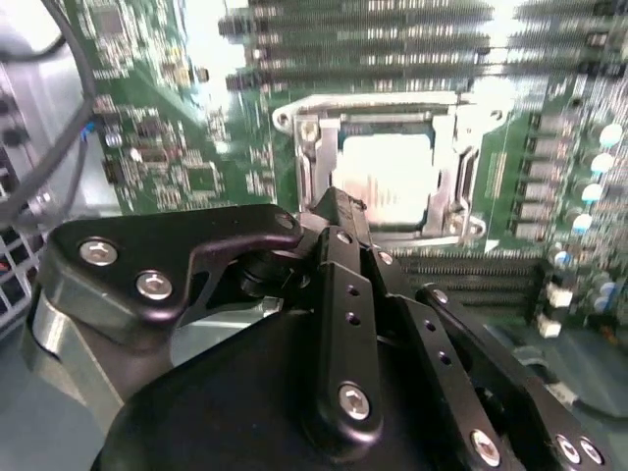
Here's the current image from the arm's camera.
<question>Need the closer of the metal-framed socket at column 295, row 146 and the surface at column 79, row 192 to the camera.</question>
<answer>the metal-framed socket at column 295, row 146</answer>
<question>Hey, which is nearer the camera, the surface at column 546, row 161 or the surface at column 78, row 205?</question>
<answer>the surface at column 546, row 161</answer>
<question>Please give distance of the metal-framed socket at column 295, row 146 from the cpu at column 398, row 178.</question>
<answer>about 5.1 centimeters</answer>
